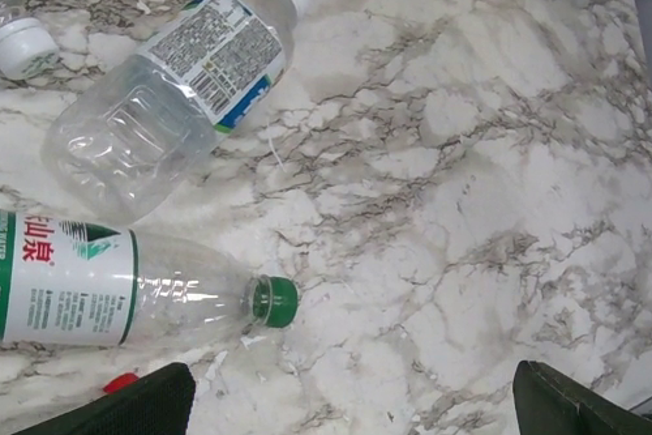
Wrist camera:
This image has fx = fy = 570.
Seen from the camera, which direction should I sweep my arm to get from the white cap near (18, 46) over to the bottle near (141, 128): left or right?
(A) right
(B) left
(A)
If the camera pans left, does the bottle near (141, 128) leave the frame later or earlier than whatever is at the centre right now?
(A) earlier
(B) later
(B)
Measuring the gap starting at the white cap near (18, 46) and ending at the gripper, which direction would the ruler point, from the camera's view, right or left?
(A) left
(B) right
(B)
